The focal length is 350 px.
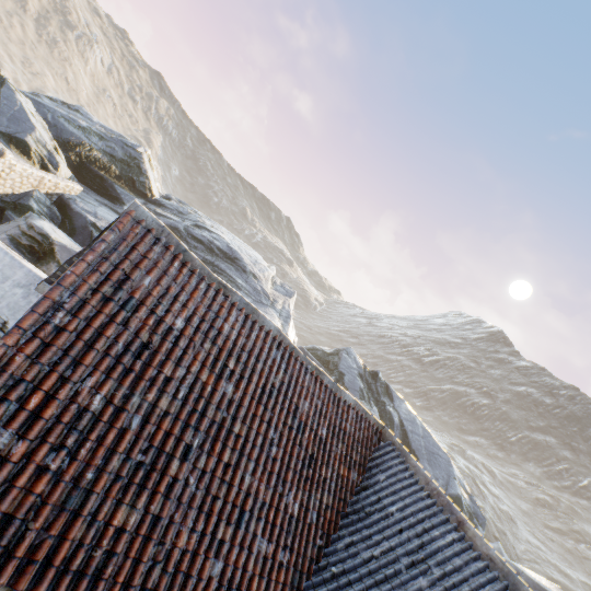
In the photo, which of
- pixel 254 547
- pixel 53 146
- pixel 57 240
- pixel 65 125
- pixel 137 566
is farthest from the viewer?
pixel 65 125

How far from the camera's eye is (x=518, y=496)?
5592 centimetres

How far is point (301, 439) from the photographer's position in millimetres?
6867

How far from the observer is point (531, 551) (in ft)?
129

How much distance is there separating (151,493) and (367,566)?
4.18 metres

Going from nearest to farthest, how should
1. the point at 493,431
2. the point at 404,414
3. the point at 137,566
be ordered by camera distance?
the point at 137,566
the point at 404,414
the point at 493,431

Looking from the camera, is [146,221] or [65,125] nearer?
[146,221]

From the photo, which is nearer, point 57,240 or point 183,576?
point 183,576

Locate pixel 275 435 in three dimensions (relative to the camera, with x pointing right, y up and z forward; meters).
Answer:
(-0.34, -2.49, 6.36)

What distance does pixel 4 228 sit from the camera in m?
12.8

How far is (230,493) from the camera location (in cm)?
539

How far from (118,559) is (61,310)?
2.94 m

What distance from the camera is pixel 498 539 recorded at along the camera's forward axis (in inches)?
1366

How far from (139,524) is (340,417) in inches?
183

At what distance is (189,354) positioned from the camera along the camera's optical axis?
552 centimetres

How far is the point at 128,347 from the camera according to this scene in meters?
4.86

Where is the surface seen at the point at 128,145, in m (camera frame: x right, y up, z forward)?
(-10.60, 9.64, 22.77)

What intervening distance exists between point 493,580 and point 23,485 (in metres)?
7.08

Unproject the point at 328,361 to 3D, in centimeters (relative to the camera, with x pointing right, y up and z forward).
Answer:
(259, -497, 2641)

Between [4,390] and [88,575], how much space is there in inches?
83.9

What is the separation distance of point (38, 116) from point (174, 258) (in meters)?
18.1

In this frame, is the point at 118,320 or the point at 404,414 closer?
the point at 118,320

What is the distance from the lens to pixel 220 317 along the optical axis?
20.1 ft
